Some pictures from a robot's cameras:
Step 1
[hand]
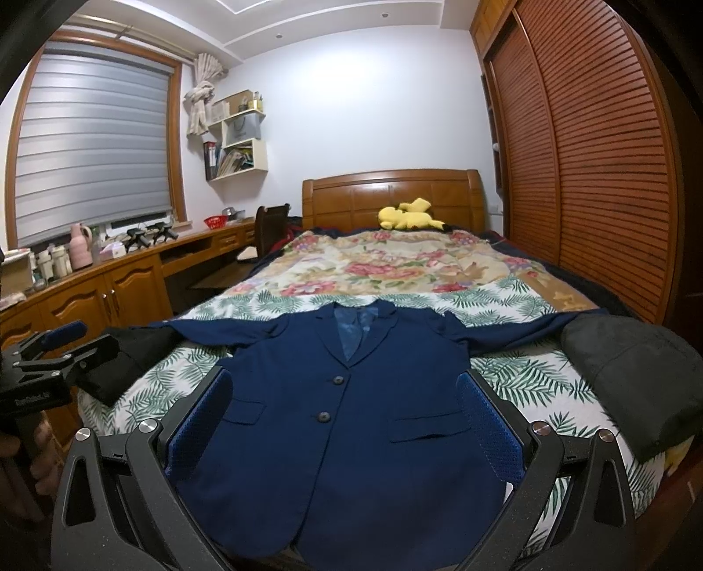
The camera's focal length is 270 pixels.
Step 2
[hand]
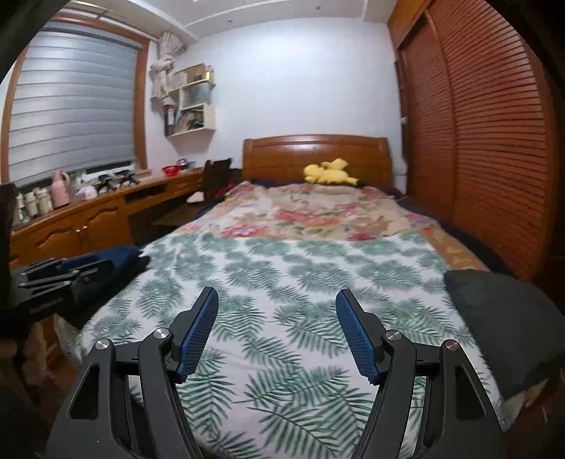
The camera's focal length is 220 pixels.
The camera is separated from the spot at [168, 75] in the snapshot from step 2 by 1.80 m.
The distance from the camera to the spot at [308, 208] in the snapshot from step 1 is 2.15 m.
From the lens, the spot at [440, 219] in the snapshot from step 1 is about 1.91 m away.
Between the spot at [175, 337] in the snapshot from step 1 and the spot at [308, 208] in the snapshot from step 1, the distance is 1.76 m.
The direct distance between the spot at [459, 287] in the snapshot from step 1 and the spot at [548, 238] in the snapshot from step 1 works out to 0.68 m.
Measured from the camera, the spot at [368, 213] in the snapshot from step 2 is 1.11 m away.
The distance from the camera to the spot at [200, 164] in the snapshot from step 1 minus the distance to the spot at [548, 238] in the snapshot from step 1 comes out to 0.96 m.
